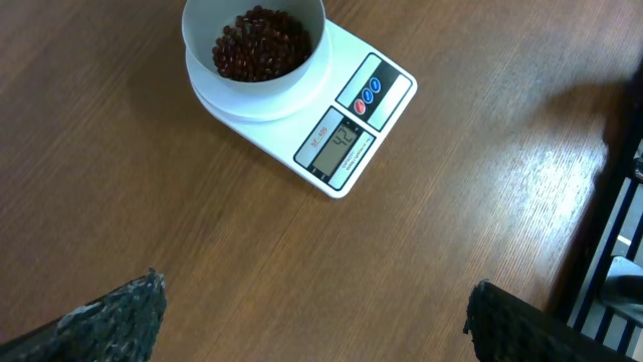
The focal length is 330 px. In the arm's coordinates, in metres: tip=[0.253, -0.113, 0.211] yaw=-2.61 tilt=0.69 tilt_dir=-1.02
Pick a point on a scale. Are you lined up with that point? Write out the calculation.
Scale: pixel (319, 125)
Spot straight below the gripper: (324, 270)
Gap right in the image ≈ -0.004 m
Gap up in the image ≈ 0.138 m
Image right, in the arm's axes = (cos(yaw), sin(yaw)) = (cos(-2.61), sin(-2.61)) = (-0.862, -0.507)
Image up, in the arm's axes = (-sin(yaw), cos(yaw)) = (0.507, -0.862)
Move = gap right * image right + gap up * image up = -0.004 * (-0.862, -0.507) + 0.138 * (0.507, -0.862) = (0.073, -0.117) m
Goal = tip + move = (0.253, -0.113) + (0.073, -0.117) = (0.326, -0.230) m
Length of the move = sqrt(0.073^2 + (-0.117)^2) = 0.138 m
Lined up (within 0.02 m)? 0.138 >= 0.02, so no
